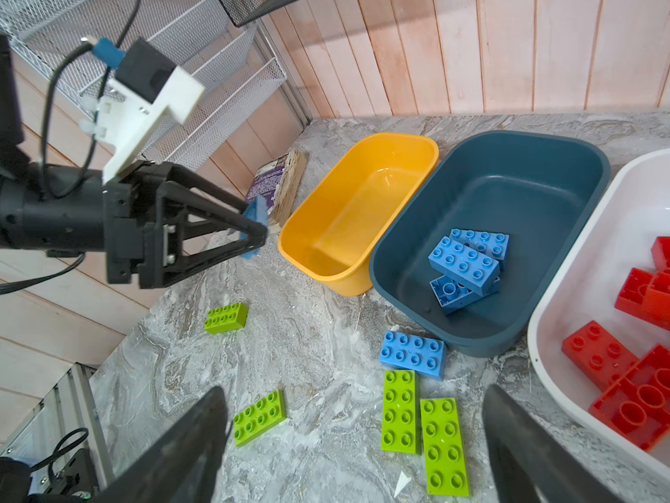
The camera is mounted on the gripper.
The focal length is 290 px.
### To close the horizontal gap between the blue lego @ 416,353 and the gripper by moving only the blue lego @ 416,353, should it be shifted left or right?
left

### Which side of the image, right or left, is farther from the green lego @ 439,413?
left

